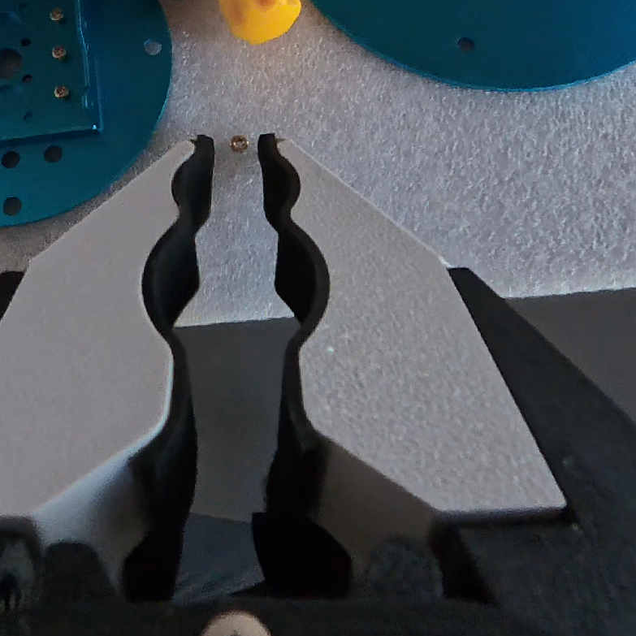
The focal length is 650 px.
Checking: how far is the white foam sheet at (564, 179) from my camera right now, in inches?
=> It's roughly 6.2 in from the lens.
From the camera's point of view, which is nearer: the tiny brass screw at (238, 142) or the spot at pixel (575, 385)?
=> The spot at pixel (575, 385), it seems.
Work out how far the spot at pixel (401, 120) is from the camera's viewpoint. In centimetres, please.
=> About 15.5 cm.
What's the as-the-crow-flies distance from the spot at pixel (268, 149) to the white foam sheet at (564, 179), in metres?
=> Somewhere around 0.073 m.
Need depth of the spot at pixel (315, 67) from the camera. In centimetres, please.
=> Maybe 15.4 cm.
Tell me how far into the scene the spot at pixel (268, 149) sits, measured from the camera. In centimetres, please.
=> I'd say 12.8 cm.
